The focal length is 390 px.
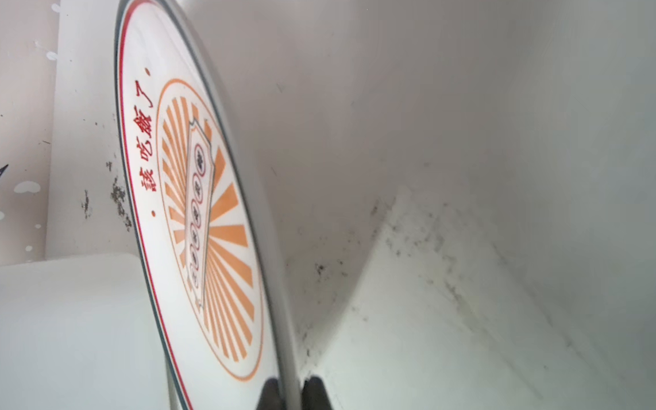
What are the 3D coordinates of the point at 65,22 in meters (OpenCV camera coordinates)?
(-0.276, -0.179, 0.368)

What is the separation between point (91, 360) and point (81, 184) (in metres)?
0.218

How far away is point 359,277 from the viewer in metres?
0.148

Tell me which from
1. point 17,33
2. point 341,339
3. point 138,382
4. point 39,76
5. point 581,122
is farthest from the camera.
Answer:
point 39,76

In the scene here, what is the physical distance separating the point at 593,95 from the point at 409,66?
0.049 m

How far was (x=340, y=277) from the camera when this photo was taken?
0.508 feet

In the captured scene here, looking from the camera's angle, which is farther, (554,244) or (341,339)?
(341,339)

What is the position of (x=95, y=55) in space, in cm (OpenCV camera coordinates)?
(-20.7, -12.4, 31.7)

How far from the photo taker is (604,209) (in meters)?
0.097

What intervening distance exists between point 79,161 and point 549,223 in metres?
0.409

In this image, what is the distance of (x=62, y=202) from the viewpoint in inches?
16.65

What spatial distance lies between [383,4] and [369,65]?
0.019 metres

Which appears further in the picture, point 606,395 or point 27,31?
point 27,31

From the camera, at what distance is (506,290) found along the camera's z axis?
0.114 m

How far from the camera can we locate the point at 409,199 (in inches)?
5.12

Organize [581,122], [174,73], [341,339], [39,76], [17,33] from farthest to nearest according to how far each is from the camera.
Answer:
[39,76] → [17,33] → [341,339] → [174,73] → [581,122]

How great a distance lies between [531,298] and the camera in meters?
0.110

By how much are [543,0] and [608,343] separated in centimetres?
7.9

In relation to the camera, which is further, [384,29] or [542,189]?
[384,29]

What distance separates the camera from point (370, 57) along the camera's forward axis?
0.437 ft

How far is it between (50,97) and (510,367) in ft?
1.701

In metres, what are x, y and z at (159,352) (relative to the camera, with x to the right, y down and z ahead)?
(-0.112, 0.090, 0.252)

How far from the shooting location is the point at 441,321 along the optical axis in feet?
0.420
